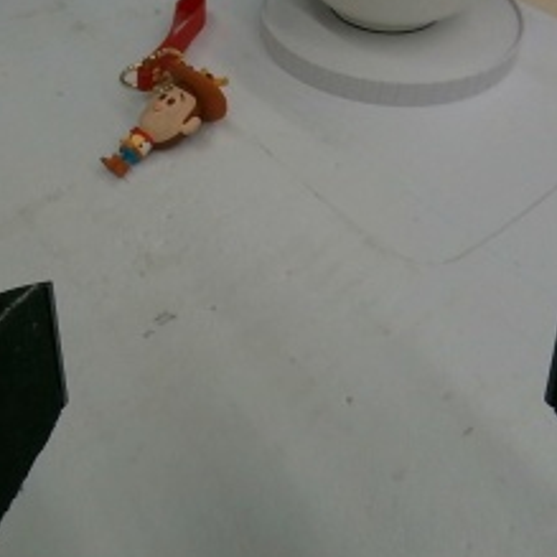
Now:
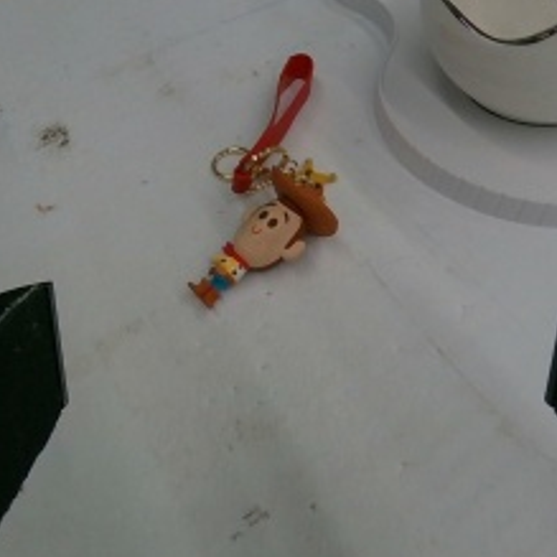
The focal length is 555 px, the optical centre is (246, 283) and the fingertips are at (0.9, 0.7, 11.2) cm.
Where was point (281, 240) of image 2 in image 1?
[178, 116]
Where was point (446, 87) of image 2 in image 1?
[318, 9]
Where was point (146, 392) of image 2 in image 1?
[66, 242]
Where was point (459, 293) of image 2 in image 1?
[332, 155]
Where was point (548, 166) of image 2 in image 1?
[401, 59]
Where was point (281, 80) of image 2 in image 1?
[177, 11]
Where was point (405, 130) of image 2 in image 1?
[285, 41]
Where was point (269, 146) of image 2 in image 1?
[166, 47]
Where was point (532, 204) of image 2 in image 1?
[388, 85]
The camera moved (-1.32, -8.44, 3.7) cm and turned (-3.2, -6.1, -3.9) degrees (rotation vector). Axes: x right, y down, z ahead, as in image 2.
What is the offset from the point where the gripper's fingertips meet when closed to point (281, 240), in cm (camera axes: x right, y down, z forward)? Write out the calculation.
Match in image 1: (178, 116)
Lens distortion: small
Corrected for the turn = (178, 116) rotated by (3.2, 6.1, 3.9) degrees = (249, 80)
Parallax in y = 80 - 240 = -160 px
Pixels from centre = 80 - 283 = -203 px
Depth = (focal length × move down - pixels from centre × move ahead) / parallax = (555 × (-8.44) - (-203) × 3.7) / (-160) = (-4684.2 - (-751.1)) / (-160) = -3933.1 / (-160) = 24.6 cm
Right of the camera = (x - centre x) × depth / focal length = (281 - 246) × 24.6 / 555 = 1.6 cm
Down from the camera = (y - centre y) × depth / focal length = (240 - 283) × 24.6 / 555 = -1.9 cm
From the fingertips = (right, down, depth) - fingertips = (1.6, -1.9, 24.6) - (0.9, 0.7, 11.2) = (0.7, -2.6, 13.4) cm
Is that point where the fingertips would close? no
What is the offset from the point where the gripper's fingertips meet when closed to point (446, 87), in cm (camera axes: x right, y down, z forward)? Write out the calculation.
Match in image 1: (318, 9)
Lens distortion: small
Corrected for the turn = (318, 9) rotated by (3.2, 6.1, 3.9) degrees = (403, -29)
Parallax in y = -29 - 87 = -116 px
Pixels from centre = -29 - 283 = -312 px
Depth = (focal length × move down - pixels from centre × move ahead) / parallax = (555 × (-8.44) - (-312) × 3.7) / (-116) = (-4684.2 - (-1154.4)) / (-116) = -3529.8 / (-116) = 30.4 cm
Right of the camera = (x - centre x) × depth / focal length = (446 - 246) × 30.4 / 555 = 11.0 cm
Down from the camera = (y - centre y) × depth / focal length = (87 - 283) × 30.4 / 555 = -10.7 cm
From the fingertips = (right, down, depth) - fingertips = (11.0, -10.7, 30.4) - (0.9, 0.7, 11.2) = (10.1, -11.4, 19.2) cm
Is that point where the fingertips would close? no
